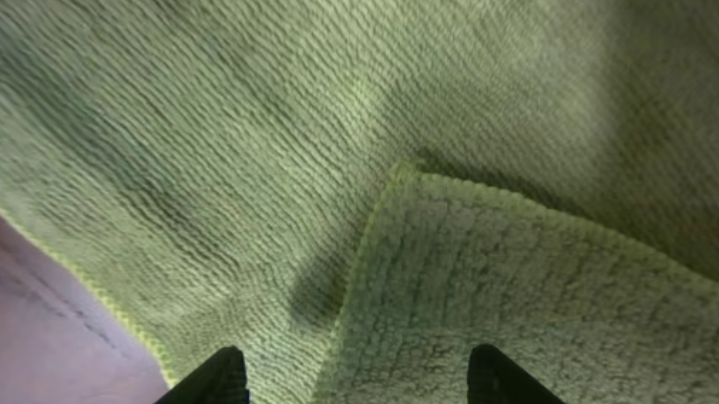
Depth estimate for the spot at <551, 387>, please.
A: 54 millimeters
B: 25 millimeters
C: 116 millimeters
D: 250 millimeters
C: 116 millimeters

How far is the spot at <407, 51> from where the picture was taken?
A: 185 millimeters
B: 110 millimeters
B: 110 millimeters

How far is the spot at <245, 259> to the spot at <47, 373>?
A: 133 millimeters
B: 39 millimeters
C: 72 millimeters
C: 72 millimeters

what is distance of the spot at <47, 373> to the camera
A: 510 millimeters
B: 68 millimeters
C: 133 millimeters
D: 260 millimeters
C: 133 millimeters

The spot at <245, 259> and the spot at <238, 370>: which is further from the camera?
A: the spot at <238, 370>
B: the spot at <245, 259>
B: the spot at <245, 259>

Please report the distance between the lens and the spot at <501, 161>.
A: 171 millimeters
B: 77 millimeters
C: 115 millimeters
C: 115 millimeters

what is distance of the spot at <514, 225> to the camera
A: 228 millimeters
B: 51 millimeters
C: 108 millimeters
C: 108 millimeters

